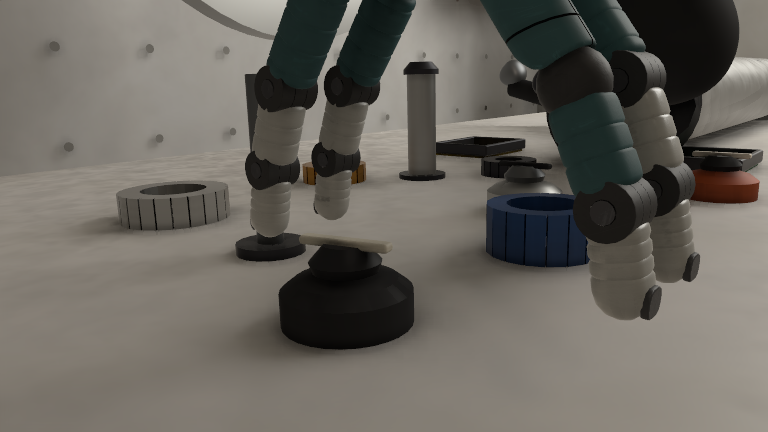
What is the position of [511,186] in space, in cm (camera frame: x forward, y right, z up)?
(55.1, 11.7, 2.7)

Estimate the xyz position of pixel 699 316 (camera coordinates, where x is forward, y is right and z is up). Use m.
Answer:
(0.309, 0.163, -0.052)

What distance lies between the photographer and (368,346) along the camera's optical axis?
0.931 feet

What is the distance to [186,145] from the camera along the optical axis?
6.853 feet

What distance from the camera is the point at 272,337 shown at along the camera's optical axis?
29.7 centimetres

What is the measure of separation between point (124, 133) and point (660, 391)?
1956mm

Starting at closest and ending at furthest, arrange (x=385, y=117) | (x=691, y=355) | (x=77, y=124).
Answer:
(x=691, y=355), (x=77, y=124), (x=385, y=117)

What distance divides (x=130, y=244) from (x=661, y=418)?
0.406m

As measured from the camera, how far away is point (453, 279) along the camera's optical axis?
0.377 meters

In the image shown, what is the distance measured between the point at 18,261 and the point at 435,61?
282.4cm

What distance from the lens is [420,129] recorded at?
29.34 inches

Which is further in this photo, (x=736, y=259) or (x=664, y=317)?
(x=736, y=259)

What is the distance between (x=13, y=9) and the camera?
5.398ft

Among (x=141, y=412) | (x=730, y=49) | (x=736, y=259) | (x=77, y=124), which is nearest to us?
(x=141, y=412)

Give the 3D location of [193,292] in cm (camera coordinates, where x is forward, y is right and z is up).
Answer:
(36.6, -11.6, -4.7)

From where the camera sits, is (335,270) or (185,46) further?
(185,46)

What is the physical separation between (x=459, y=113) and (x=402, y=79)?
0.524 metres

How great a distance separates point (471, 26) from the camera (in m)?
3.289

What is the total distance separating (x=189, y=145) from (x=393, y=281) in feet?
6.374

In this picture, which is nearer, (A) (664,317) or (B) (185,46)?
(A) (664,317)

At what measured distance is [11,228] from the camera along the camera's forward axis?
549 mm

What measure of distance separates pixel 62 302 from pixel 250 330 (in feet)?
0.430

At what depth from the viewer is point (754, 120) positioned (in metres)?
1.537
